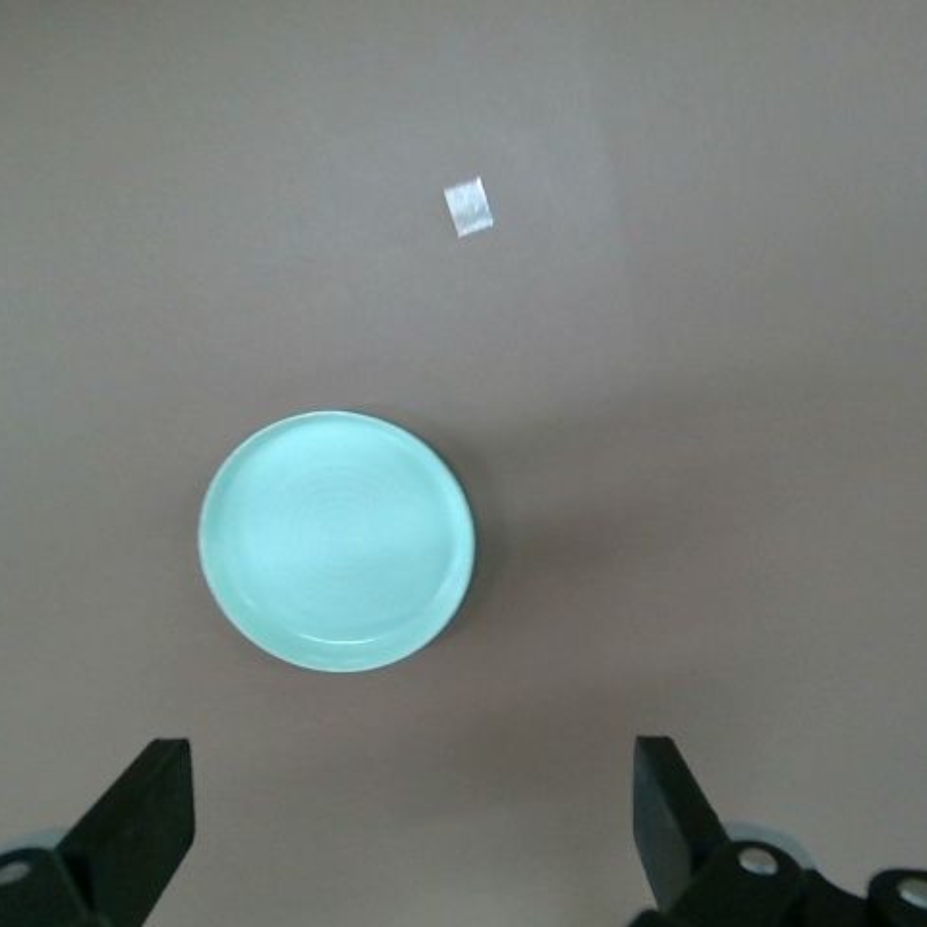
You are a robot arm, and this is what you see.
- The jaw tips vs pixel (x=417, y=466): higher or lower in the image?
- Lower.
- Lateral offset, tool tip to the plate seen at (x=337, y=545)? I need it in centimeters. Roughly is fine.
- 8 cm left.
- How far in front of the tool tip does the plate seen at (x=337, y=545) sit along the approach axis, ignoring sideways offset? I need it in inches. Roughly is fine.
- 14 in.
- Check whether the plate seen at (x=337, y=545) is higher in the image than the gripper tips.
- Yes.
